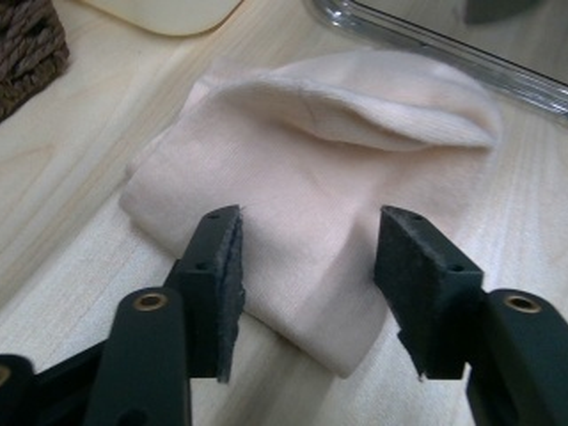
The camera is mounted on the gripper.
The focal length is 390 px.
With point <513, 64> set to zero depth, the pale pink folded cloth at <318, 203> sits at -67mm.
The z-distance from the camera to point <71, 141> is 131mm.
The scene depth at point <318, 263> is 98mm.
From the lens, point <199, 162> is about 101mm away.
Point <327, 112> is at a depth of 95mm.
